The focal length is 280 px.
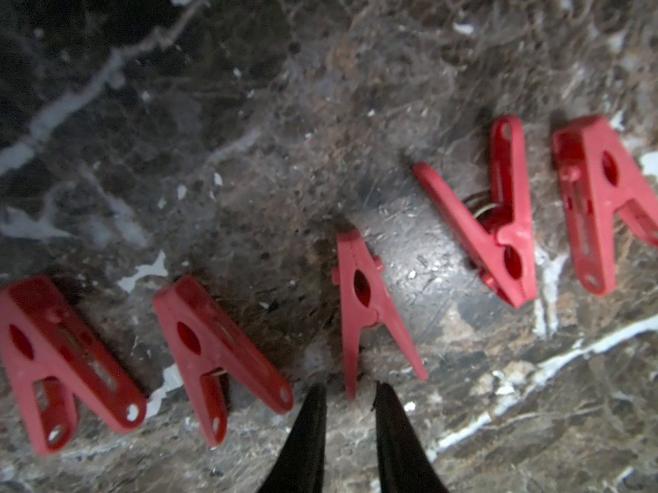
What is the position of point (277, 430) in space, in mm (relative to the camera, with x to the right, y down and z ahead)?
(-20, 68, 113)

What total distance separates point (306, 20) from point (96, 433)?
153 mm

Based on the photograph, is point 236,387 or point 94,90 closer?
point 94,90

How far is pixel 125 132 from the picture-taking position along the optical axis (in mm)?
84

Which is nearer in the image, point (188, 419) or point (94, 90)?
point (94, 90)

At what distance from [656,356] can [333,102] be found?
0.162 metres

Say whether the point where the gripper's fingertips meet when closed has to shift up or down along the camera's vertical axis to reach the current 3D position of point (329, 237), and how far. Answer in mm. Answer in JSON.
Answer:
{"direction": "up", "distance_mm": 51}

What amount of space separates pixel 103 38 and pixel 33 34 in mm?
18

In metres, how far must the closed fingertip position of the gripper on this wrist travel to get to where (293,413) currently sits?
0.028

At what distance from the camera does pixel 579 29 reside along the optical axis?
78 mm

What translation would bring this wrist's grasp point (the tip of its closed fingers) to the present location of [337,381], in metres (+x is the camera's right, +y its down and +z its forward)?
(-0.003, 0.000, 0.011)

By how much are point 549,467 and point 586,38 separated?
0.529ft

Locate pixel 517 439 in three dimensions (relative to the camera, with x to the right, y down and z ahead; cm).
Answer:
(8.2, 7.8, 11.7)

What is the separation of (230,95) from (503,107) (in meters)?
0.084

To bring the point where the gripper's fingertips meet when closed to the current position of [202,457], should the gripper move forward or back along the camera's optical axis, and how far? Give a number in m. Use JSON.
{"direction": "forward", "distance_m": 0.019}

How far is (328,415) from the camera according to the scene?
112 mm

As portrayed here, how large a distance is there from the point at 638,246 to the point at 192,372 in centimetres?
16.4

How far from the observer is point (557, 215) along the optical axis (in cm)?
9.3

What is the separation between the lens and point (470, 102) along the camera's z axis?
3.28 inches

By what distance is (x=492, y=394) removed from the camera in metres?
0.111

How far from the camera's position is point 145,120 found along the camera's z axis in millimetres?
84

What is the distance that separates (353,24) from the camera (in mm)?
78

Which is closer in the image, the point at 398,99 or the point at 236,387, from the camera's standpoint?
the point at 398,99

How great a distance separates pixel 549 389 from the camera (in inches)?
4.37

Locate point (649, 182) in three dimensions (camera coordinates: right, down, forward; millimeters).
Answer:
(114, -21, 91)
